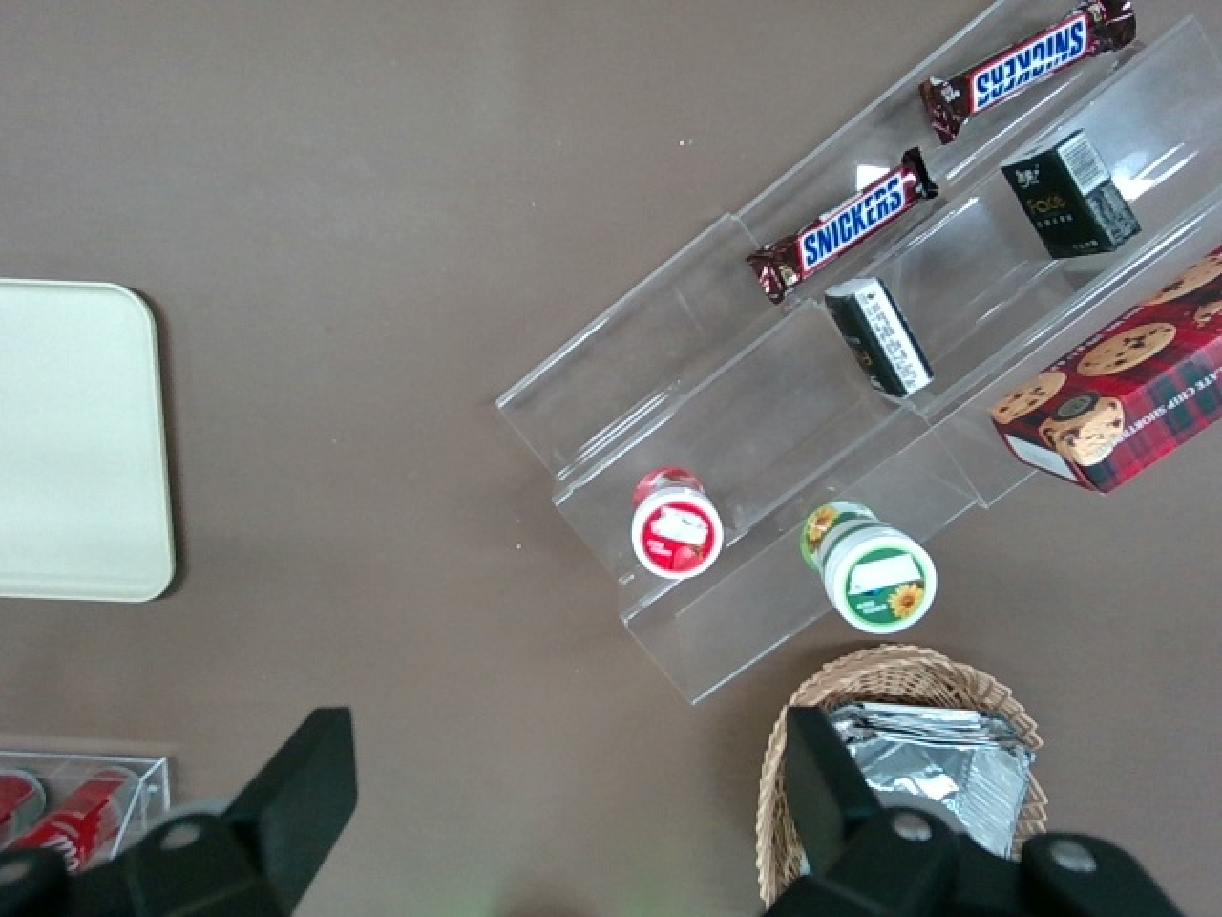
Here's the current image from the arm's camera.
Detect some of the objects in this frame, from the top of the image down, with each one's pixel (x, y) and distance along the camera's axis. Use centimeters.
1. chocolate candy bar: [785, 262], 50.6 cm
2. chocolate candy bar: [863, 310], 43.2 cm
3. clear plastic bin: [768, 405], 60.2 cm
4. white red-labeled bottle: [676, 530], 40.4 cm
5. wicker basket: [898, 673], 62.2 cm
6. silver foil package: [974, 765], 58.5 cm

